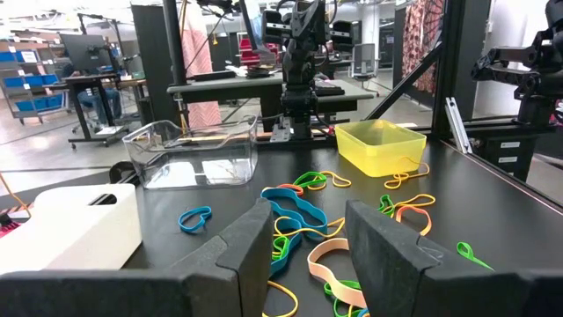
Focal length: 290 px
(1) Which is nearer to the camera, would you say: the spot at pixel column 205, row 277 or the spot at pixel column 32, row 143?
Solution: spot at pixel column 205, row 277
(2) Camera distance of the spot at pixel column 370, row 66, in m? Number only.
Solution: 4.6
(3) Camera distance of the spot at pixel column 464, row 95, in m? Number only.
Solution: 3.3
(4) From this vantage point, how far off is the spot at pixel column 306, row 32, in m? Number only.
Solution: 0.5
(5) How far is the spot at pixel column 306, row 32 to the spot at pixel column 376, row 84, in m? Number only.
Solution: 4.5
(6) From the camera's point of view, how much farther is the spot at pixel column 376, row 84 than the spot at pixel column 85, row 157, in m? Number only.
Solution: 1.0
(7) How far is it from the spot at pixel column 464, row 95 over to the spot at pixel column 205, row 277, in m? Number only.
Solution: 3.9
